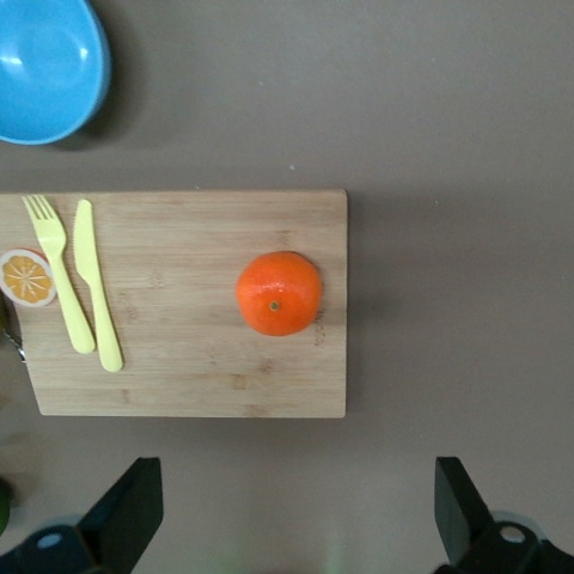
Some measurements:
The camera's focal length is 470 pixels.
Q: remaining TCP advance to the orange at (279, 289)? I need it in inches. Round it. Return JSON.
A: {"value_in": 9}
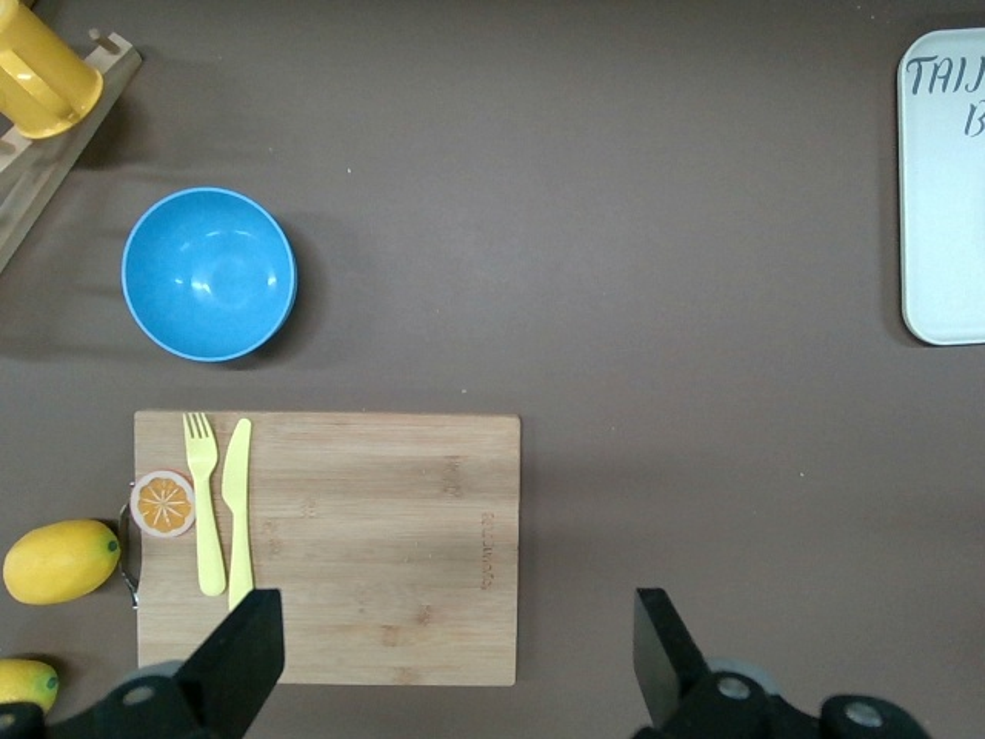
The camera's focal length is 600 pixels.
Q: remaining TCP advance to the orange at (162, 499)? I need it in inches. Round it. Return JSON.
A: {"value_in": 13}
